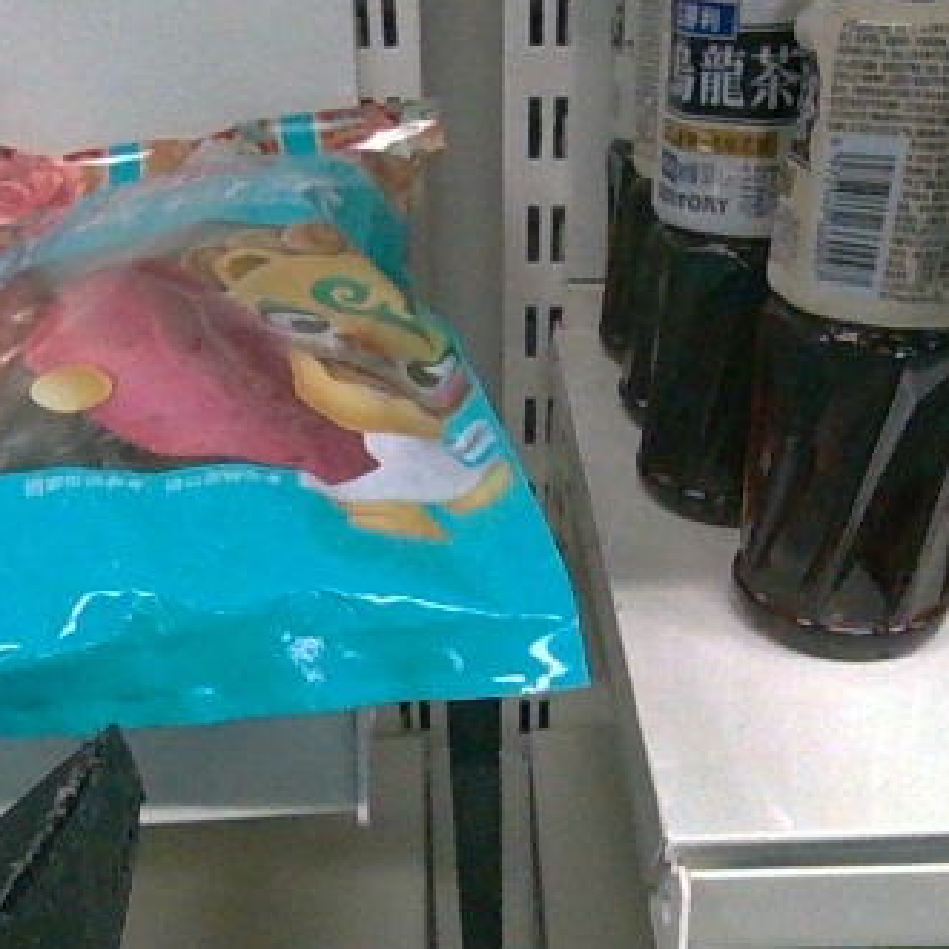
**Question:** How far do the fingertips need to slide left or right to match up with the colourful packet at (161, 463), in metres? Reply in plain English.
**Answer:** The lateral move that lines the hand up with the colourful packet at (161, 463) is 0.079 metres left.

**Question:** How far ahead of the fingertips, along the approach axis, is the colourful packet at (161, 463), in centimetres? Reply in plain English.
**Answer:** The approach-axis offset between the TCP and the colourful packet at (161, 463) is 13.8 centimetres.

